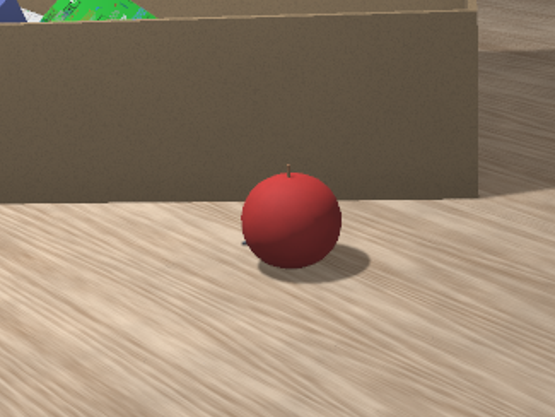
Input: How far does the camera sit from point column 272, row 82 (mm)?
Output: 1121 mm
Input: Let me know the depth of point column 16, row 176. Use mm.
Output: 1184 mm
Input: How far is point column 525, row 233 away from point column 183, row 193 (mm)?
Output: 314 mm
